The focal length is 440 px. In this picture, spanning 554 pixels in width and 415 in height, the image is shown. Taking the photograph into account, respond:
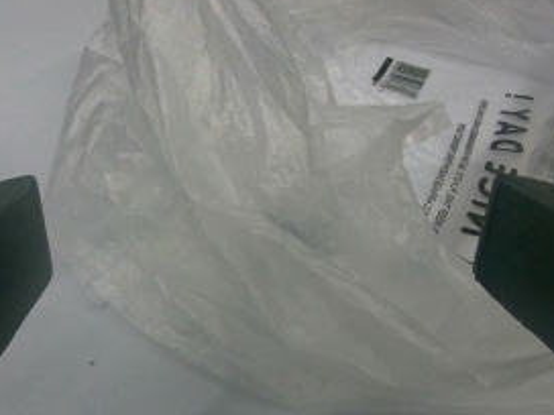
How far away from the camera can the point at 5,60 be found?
0.256m

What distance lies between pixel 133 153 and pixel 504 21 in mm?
254

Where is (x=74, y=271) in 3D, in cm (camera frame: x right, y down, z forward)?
(-7.6, 2.4, 15.8)

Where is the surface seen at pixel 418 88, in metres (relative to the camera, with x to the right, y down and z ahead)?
(0.081, -0.069, 0.263)

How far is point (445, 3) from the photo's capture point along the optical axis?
0.989ft

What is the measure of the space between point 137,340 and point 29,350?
0.035m

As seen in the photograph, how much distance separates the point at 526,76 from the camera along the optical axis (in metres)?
0.276

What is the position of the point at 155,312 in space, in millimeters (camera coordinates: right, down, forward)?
(-42, 36, 150)

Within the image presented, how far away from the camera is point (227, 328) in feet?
0.485

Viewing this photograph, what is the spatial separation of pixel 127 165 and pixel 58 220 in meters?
0.039

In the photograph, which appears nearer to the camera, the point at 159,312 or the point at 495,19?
the point at 159,312

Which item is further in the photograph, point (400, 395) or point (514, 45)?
point (514, 45)

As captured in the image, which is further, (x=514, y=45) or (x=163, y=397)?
(x=514, y=45)

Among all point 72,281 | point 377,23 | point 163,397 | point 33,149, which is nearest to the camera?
point 163,397

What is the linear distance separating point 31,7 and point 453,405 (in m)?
0.358

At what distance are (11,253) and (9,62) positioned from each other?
0.237 m

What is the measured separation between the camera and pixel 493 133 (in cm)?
23.8

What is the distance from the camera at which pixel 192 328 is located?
0.147 m

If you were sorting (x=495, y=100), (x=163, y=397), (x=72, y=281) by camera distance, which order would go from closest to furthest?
(x=163, y=397) → (x=72, y=281) → (x=495, y=100)

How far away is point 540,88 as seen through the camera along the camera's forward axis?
26.8cm

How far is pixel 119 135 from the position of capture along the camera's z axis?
161 mm

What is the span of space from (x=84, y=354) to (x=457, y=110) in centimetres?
22.0

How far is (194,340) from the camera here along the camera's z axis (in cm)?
14.5
